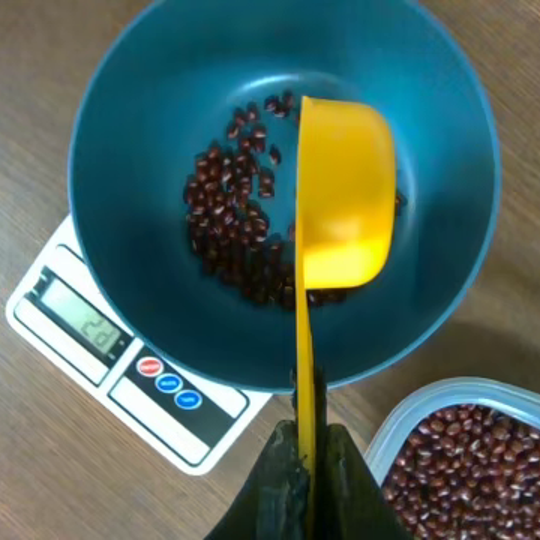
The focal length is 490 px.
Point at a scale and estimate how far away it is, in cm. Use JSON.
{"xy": [183, 411], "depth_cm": 27.5}
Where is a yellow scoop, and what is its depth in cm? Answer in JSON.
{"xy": [347, 155], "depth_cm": 13.9}
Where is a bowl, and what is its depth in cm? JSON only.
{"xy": [204, 54], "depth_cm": 22.1}
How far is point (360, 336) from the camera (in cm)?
21.8
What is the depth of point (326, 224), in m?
0.14
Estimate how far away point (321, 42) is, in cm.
22.7
